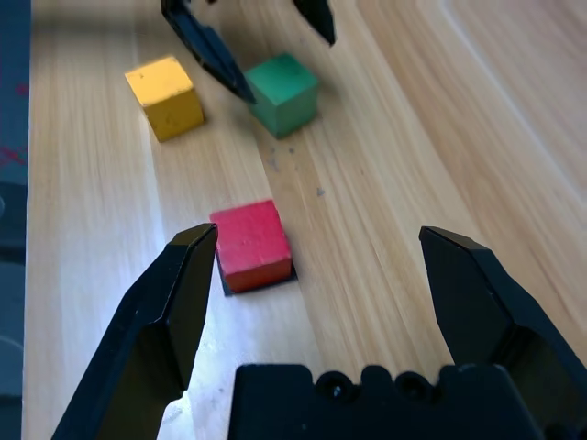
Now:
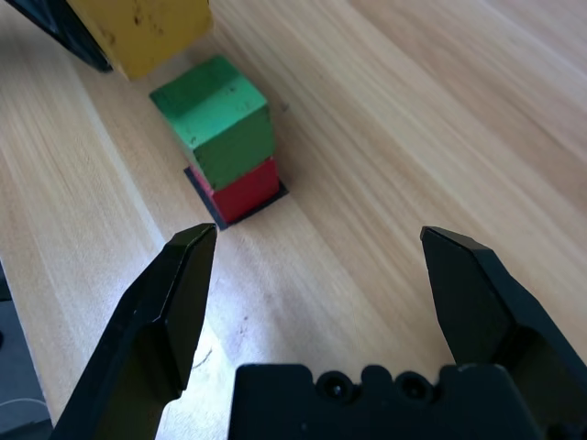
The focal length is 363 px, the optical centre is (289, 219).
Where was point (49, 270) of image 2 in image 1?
[63, 283]
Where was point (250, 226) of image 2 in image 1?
[253, 301]
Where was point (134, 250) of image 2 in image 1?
hidden
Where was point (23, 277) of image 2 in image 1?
[39, 282]
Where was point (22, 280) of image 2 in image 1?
[38, 284]
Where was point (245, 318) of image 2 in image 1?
[220, 390]
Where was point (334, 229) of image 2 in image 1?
[327, 330]
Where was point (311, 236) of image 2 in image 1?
[304, 330]
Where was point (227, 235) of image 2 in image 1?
[229, 302]
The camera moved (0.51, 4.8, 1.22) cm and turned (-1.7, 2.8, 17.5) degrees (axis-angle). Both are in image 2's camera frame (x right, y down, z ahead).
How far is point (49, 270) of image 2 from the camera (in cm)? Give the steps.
Match in image 1: (63, 283)
Lens distortion: small
Corrected for the turn = (63, 283) rotated by (1.7, -2.8, -17.5) degrees = (69, 343)
Shift in y = 343 − 270 = 73 px
Pixels from centre = 343 − 219 = 124 px
Depth = (focal length × move down − pixels from centre × move ahead) / shift = (363 × 4.8 − 124 × 1.22) / 73 = (1742.4 − 151.28) / 73 = 1591.12 / 73 = 21.8 cm
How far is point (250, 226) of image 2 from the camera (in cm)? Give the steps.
Match in image 1: (253, 301)
Lens distortion: small
Corrected for the turn = (253, 301) rotated by (1.7, -2.8, -17.5) degrees = (260, 300)
Shift in y = 300 − 226 = 74 px
Pixels from centre = 300 − 219 = 81 px
Depth = (focal length × move down − pixels from centre × move ahead) / shift = (363 × 4.8 − 81 × 1.22) / 74 = (1742.4 − 98.82) / 74 = 1643.58 / 74 = 22.2 cm
